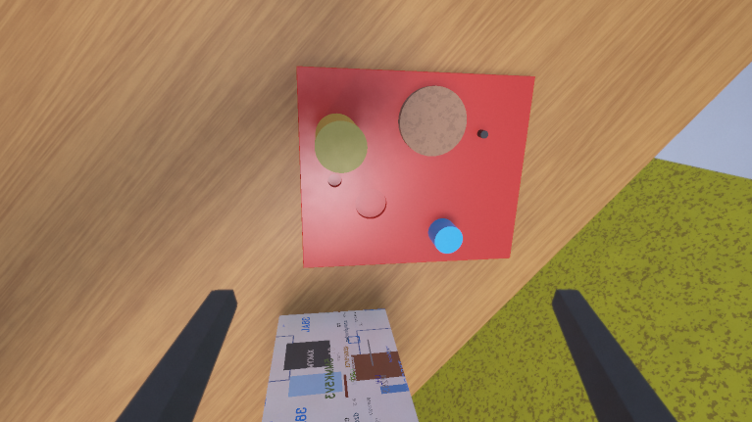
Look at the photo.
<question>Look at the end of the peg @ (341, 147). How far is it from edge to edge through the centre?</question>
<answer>3 centimetres</answer>
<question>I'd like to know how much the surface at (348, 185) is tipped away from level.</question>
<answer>0°</answer>
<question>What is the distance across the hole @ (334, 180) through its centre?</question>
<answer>1 centimetre</answer>
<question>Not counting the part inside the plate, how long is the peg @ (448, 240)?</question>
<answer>2 centimetres</answer>
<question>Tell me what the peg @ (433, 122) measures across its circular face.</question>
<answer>5 centimetres</answer>
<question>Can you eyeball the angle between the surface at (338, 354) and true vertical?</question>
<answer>0°</answer>
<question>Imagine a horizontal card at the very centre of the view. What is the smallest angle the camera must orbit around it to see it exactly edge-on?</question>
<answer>70°</answer>
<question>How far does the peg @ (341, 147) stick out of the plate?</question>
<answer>6 centimetres</answer>
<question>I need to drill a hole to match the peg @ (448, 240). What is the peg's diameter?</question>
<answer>2 centimetres</answer>
